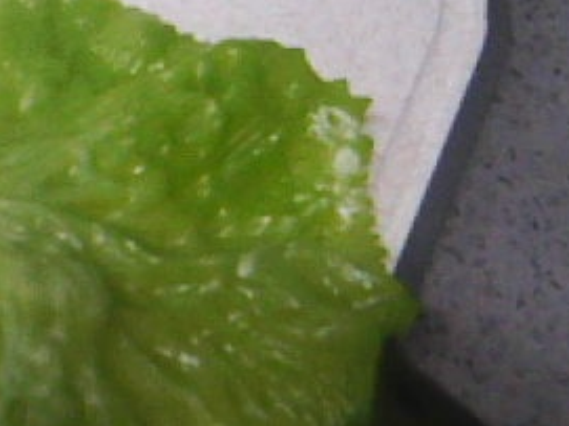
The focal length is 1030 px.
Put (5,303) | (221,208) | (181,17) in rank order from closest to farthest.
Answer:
(5,303) → (221,208) → (181,17)

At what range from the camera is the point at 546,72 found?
0.243 meters

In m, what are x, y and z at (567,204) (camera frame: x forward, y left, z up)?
(0.232, -0.059, 0.002)

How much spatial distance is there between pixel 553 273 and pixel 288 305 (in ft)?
0.227

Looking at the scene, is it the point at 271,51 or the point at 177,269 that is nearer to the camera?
the point at 177,269

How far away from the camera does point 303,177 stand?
0.644ft

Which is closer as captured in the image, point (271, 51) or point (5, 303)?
point (5, 303)

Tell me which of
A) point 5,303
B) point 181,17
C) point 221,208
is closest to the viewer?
point 5,303

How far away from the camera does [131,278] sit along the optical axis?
175 mm

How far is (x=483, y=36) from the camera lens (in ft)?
0.774

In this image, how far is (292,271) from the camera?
0.606ft

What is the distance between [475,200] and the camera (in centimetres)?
22.8

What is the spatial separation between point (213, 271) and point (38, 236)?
3.1cm

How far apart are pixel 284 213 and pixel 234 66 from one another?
0.102 feet

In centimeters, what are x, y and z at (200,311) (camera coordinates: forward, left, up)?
(17.6, 1.4, -1.7)

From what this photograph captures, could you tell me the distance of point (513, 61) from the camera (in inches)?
9.55

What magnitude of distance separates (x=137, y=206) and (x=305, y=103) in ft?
0.138

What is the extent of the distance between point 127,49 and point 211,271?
0.174 ft

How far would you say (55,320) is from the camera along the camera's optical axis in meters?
0.167

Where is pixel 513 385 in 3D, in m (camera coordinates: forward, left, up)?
(0.215, -0.044, -0.034)

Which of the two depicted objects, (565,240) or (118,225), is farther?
(565,240)

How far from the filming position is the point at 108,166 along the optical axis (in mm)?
184

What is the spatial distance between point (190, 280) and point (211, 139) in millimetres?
29
